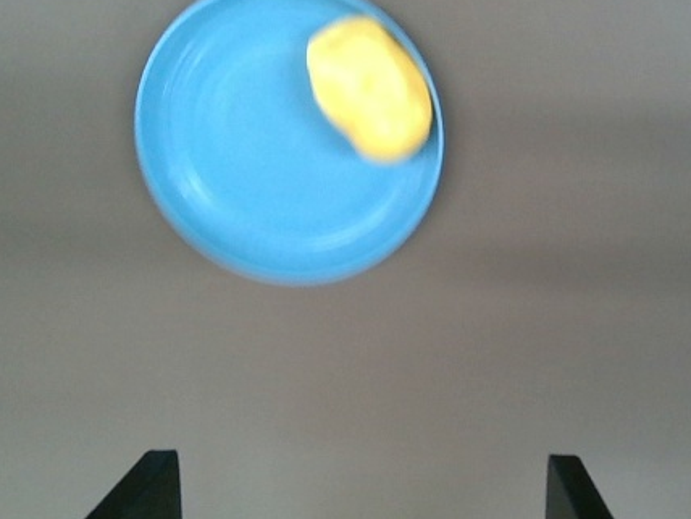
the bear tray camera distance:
Not in this picture.
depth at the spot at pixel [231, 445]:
54cm.
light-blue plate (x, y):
[246, 157]
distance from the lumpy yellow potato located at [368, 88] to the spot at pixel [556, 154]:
15cm.
